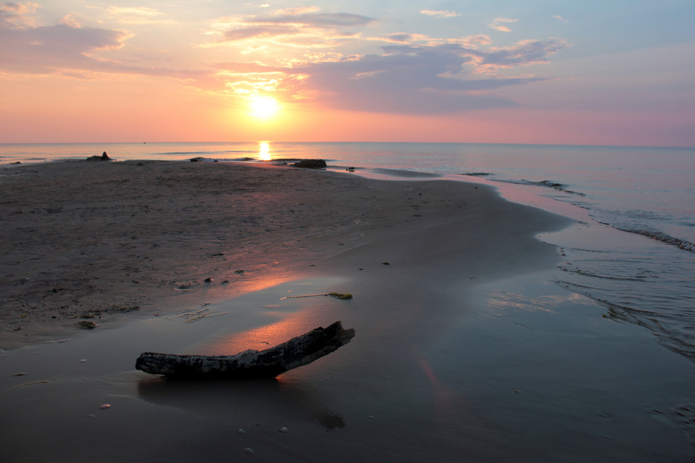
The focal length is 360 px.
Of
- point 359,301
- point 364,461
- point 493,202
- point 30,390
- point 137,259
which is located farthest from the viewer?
point 493,202

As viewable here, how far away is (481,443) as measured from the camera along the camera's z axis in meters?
2.07

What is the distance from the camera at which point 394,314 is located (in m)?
3.82

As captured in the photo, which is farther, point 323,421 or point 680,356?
point 680,356

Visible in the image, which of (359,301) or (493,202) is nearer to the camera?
(359,301)

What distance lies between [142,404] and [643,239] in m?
10.4

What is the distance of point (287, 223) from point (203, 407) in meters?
6.79

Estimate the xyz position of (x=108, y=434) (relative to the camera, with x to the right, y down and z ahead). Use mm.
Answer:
(-1346, 1146, 2006)

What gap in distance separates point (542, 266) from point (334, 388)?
192 inches

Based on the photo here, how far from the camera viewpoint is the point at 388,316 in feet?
12.4

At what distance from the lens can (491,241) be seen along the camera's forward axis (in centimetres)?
768

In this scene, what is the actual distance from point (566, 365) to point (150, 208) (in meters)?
10.1

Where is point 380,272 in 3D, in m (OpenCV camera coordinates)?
(0.51, 0.63, 5.41)

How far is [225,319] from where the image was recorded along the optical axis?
3.68 m

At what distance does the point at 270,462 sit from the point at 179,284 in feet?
11.5

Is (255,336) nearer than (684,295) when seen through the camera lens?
Yes

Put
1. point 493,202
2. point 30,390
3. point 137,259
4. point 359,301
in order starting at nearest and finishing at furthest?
1. point 30,390
2. point 359,301
3. point 137,259
4. point 493,202

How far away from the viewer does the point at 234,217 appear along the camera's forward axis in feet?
30.2

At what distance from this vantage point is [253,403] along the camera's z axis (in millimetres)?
2307

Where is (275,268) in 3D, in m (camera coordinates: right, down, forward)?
(-1.14, 0.59, 5.66)

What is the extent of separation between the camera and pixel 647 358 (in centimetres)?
321

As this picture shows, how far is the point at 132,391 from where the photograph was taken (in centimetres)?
241

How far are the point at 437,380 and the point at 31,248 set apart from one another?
689cm
